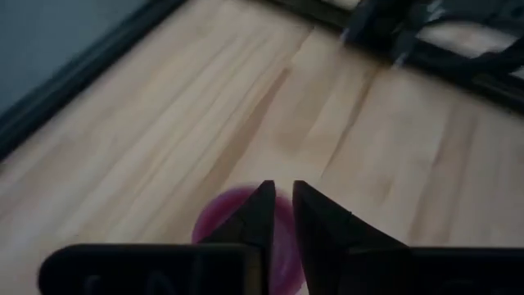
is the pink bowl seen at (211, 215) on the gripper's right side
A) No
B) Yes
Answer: A
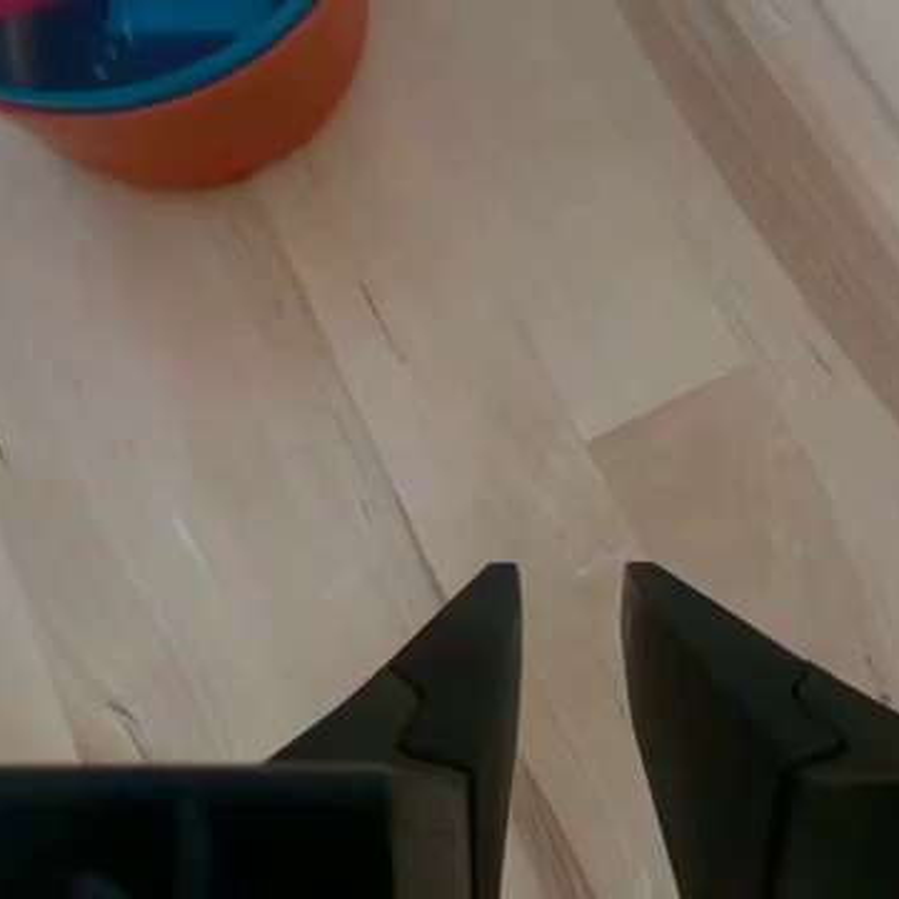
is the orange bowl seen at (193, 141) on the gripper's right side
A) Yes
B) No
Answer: B
